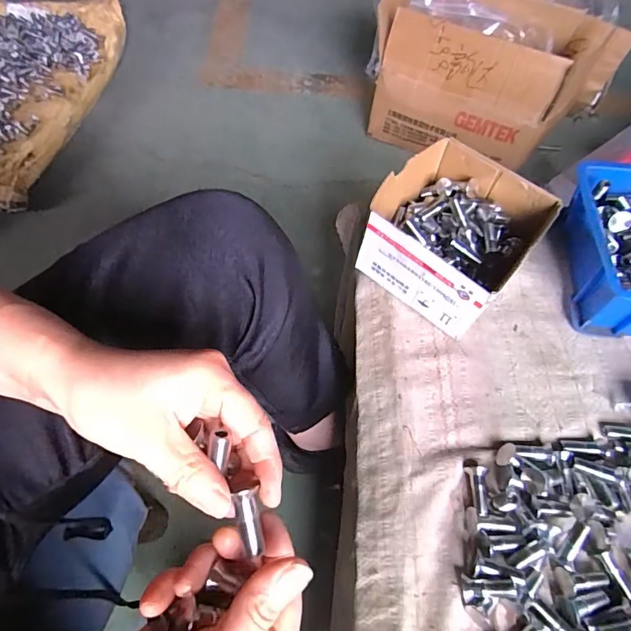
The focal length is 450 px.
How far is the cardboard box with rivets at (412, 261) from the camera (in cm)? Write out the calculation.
Edge pixels: (496, 163), (396, 298)
Real size ≈ 17.0 cm
Size in pixels = √((496 − 396)² + (298 − 163)²) = 168 px
Distance = focal length × real size / size in pixels = 450 × 17.0 / 168 = 45.5 cm
